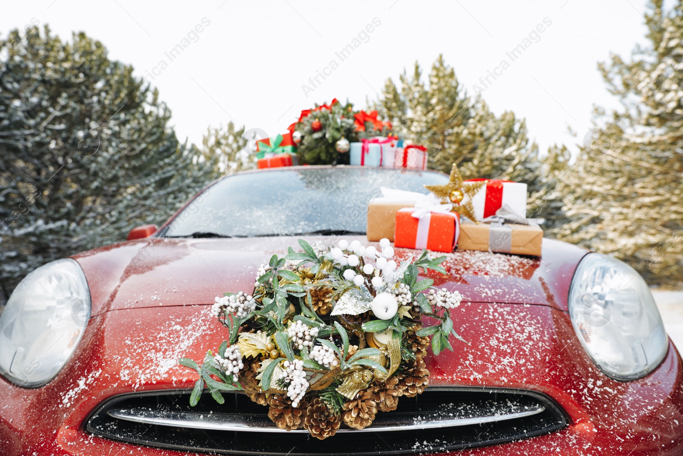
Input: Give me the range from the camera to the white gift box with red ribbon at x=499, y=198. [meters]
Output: 1.204 m
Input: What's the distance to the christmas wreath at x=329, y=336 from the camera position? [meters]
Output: 0.747 m
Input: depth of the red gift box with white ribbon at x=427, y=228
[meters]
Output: 1.080 m
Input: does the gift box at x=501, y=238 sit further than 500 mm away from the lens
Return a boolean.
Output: true
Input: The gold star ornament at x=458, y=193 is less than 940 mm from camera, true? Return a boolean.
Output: false
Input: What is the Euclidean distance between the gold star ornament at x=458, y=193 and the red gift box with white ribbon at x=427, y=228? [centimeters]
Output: 19.7 cm
